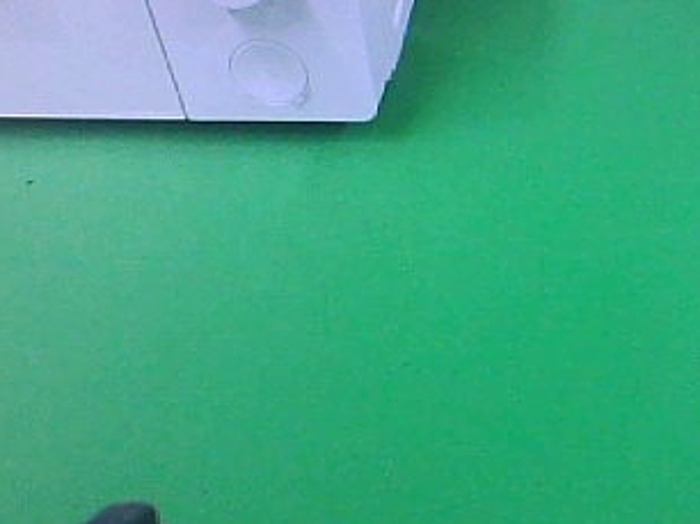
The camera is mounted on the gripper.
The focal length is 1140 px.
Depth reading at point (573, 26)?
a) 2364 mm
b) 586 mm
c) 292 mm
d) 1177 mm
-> b
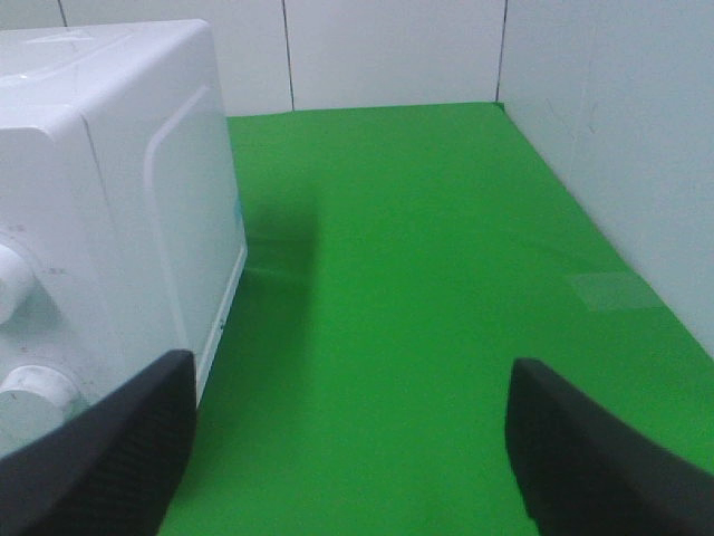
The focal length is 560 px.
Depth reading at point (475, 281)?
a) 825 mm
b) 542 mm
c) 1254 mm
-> b
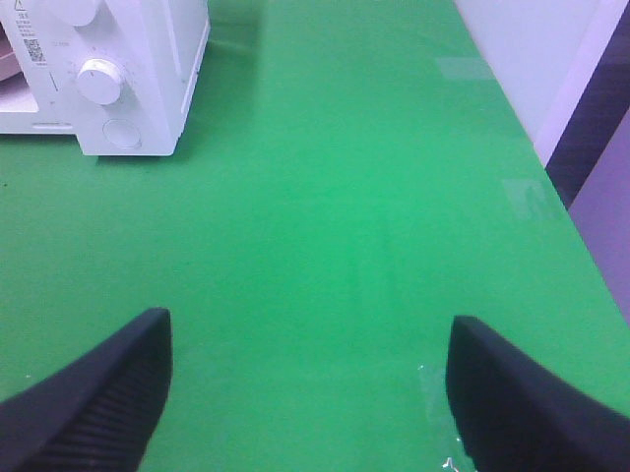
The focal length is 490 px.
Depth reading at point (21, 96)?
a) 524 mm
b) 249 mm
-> a
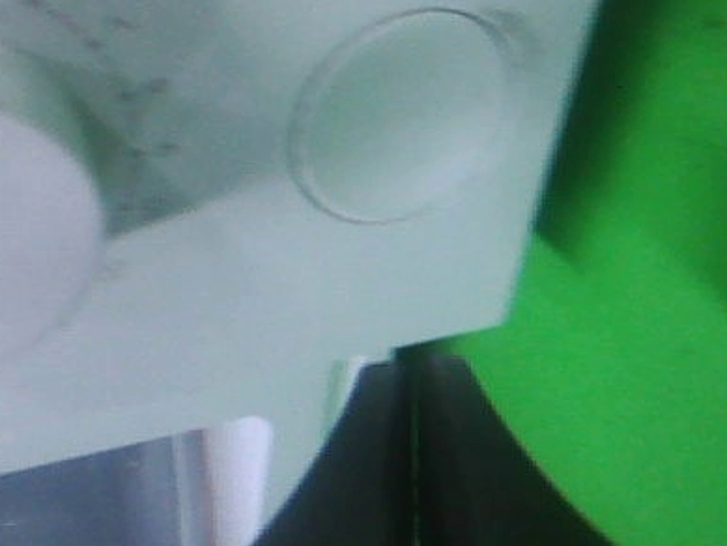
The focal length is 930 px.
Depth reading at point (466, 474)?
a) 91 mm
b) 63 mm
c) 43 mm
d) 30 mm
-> a
